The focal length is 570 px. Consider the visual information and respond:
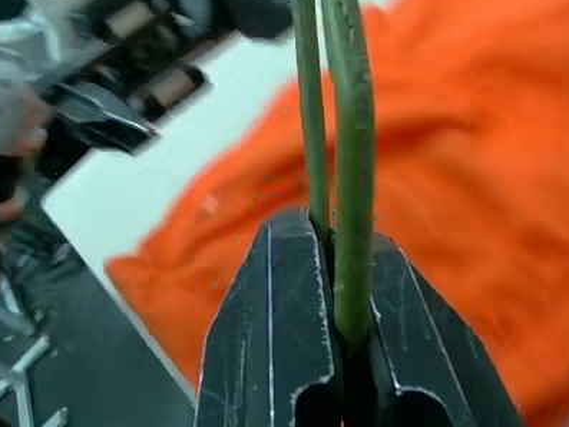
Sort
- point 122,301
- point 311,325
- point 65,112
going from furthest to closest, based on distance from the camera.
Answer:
point 122,301
point 65,112
point 311,325

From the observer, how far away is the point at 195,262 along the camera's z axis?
41.3 centimetres

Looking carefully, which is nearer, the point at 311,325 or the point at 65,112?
the point at 311,325

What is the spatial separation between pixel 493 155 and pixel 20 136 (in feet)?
0.877

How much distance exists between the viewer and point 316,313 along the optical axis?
0.212ft

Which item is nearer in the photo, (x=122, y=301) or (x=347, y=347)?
(x=347, y=347)

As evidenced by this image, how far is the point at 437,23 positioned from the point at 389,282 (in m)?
0.383

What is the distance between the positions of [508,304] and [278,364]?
0.216m

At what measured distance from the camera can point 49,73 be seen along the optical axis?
0.241 meters

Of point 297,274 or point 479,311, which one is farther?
point 479,311

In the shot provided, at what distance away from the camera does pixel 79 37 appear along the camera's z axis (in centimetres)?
24.9

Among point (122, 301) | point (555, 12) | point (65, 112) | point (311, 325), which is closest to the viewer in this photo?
point (311, 325)

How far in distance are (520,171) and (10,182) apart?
297mm

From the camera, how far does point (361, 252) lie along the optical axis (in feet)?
0.212

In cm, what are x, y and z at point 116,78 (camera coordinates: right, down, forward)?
(-7.4, -6.0, 24.8)

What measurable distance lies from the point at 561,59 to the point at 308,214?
275 mm

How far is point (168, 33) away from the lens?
24.9 centimetres

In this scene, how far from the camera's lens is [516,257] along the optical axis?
26.0cm

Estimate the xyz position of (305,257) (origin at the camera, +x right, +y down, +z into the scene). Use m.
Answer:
(0.003, 0.006, 0.073)

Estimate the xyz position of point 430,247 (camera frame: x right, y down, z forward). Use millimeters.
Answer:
(75, 17, 291)

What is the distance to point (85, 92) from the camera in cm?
22.7

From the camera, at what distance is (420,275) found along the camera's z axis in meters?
0.072

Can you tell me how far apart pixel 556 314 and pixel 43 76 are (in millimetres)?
242
